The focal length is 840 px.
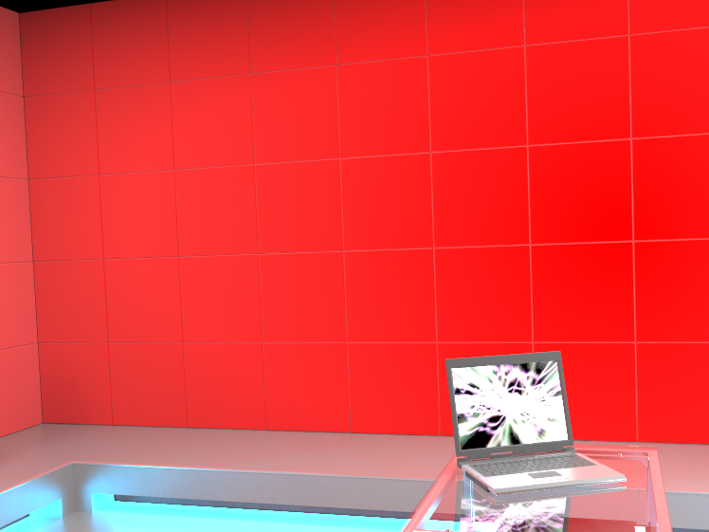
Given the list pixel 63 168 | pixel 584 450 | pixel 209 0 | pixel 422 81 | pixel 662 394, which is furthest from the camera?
pixel 63 168

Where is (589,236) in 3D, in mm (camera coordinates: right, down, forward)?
(1170, -146, 4185)

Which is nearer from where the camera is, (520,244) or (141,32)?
(520,244)

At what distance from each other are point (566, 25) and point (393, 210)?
4.14 ft

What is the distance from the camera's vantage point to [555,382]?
2316 mm

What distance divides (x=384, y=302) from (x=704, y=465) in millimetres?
1756

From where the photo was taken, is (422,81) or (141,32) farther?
(141,32)

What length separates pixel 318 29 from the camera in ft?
15.0

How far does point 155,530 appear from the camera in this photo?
387 centimetres

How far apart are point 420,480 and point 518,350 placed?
0.99 meters

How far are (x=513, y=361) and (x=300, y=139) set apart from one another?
2.61 m

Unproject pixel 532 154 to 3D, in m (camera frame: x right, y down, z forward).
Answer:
(0.90, -0.56, 4.25)

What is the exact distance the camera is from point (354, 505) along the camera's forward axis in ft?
12.3

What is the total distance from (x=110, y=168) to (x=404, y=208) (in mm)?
1800

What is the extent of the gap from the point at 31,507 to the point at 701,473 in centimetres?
302

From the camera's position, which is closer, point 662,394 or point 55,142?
point 662,394

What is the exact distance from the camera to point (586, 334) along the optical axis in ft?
13.8

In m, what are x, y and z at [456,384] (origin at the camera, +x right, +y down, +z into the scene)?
(0.27, 0.32, 2.26)

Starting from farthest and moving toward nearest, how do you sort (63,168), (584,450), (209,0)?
(63,168), (209,0), (584,450)

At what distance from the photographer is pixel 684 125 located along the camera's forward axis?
4031mm

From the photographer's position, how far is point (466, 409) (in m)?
2.25

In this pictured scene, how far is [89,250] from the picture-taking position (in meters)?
5.05

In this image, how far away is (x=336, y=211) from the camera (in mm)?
4572
